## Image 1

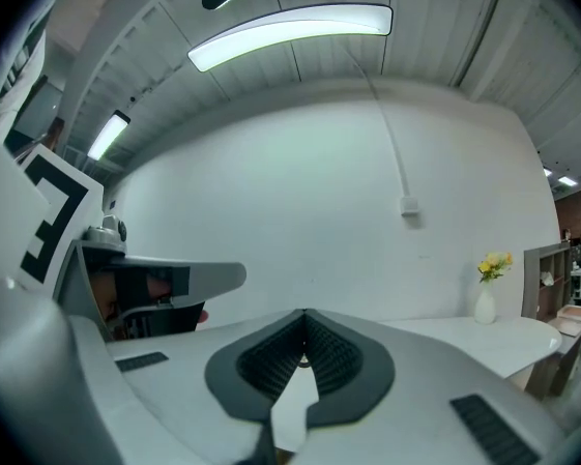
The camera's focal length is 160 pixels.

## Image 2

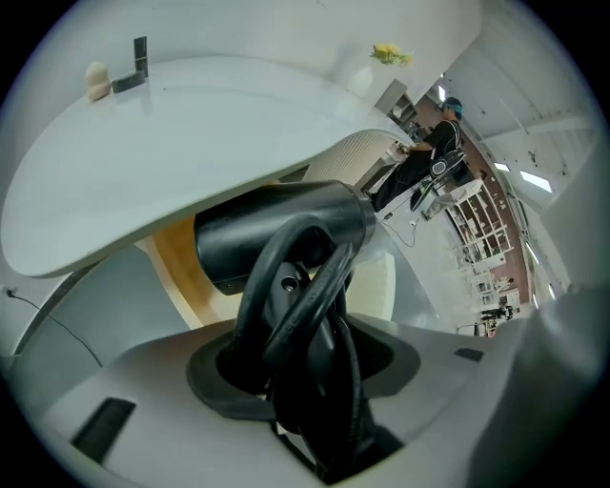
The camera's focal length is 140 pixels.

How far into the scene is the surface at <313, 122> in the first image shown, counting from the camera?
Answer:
Roughly 934 mm from the viewpoint.
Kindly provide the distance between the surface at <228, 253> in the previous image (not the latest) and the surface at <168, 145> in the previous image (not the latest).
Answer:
Roughly 1583 mm.
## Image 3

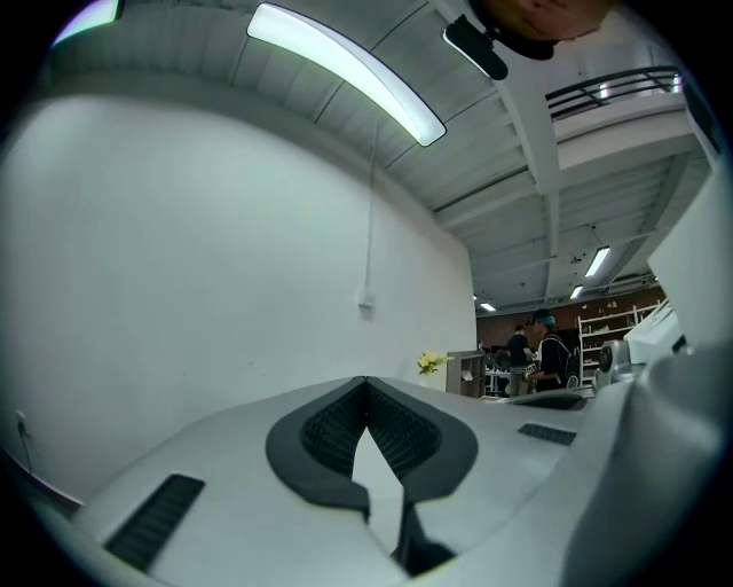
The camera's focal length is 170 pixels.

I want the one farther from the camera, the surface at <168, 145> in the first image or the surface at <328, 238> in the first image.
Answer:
Probably the surface at <168, 145> in the first image.
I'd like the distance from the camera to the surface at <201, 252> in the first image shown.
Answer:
It's roughly 1007 mm from the lens.
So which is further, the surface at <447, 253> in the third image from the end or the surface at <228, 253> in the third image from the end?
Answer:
It's the surface at <228, 253> in the third image from the end.
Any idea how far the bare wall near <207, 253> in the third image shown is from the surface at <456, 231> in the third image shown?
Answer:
The distance is about 2543 mm.
